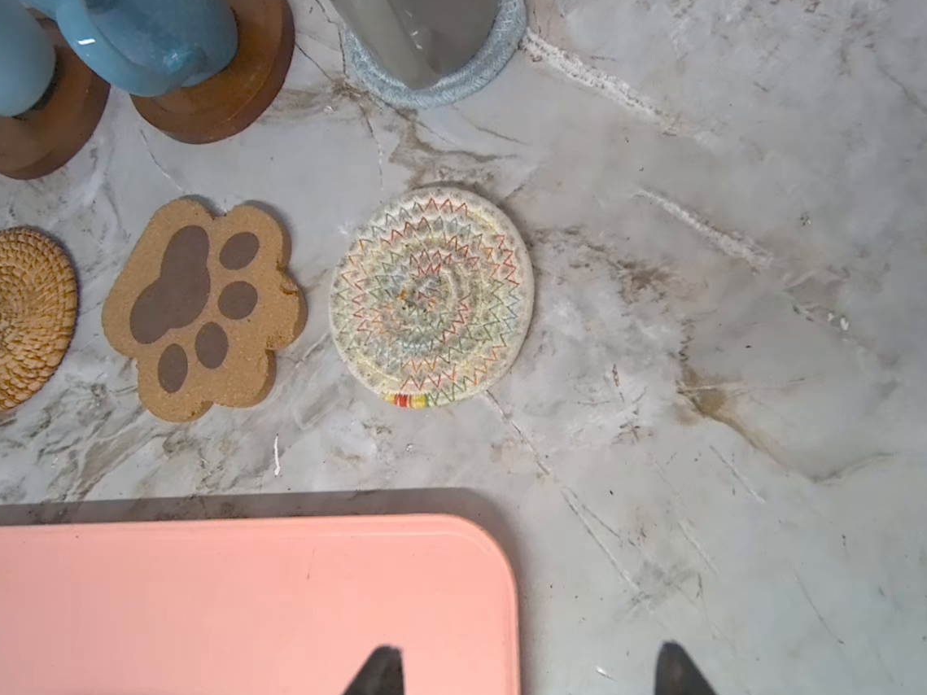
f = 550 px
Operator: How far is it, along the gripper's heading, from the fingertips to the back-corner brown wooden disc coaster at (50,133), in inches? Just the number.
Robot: 11.8
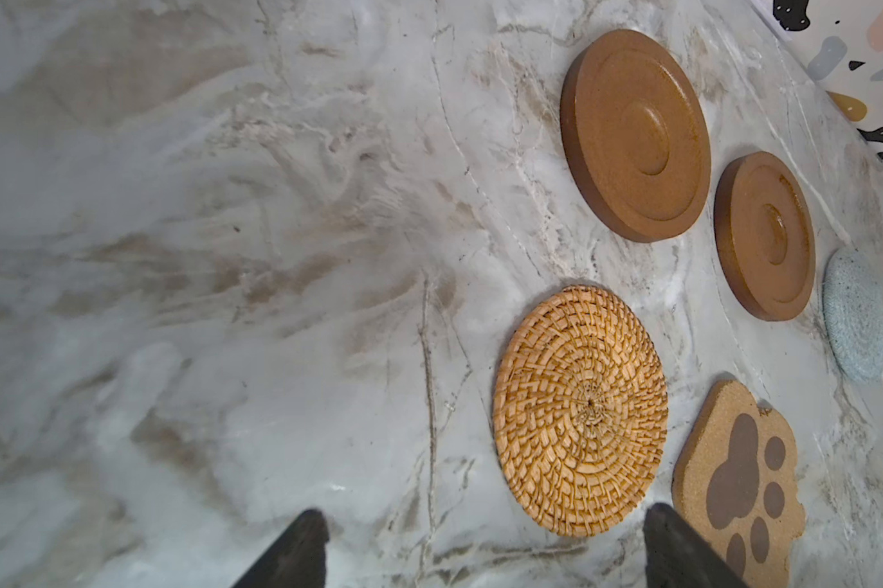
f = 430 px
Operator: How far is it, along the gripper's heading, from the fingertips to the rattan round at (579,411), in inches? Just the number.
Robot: 3.6
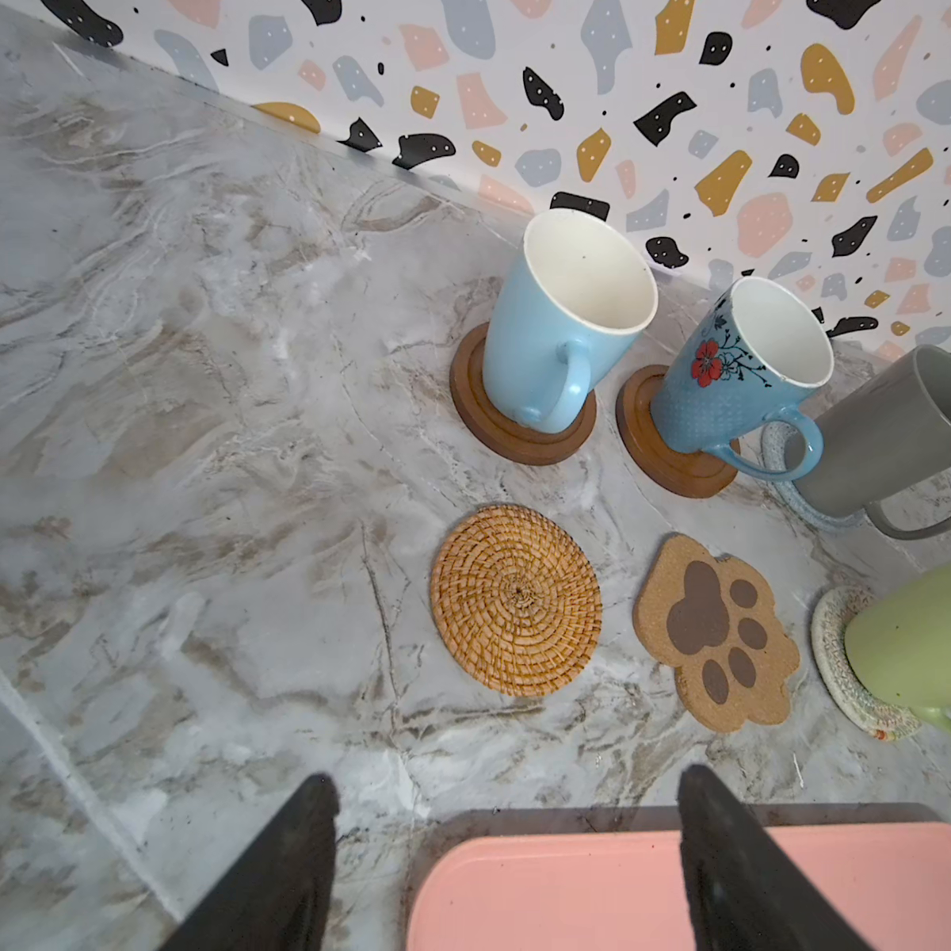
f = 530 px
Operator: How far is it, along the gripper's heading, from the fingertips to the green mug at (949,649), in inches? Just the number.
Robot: 7.1
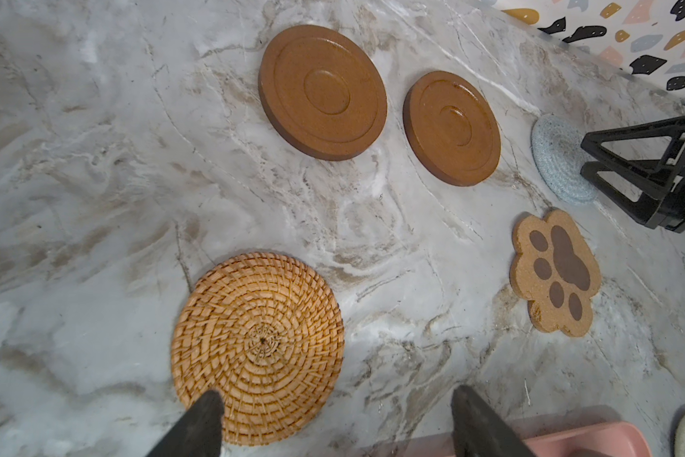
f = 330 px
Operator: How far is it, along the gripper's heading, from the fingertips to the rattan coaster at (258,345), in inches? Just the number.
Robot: 3.3
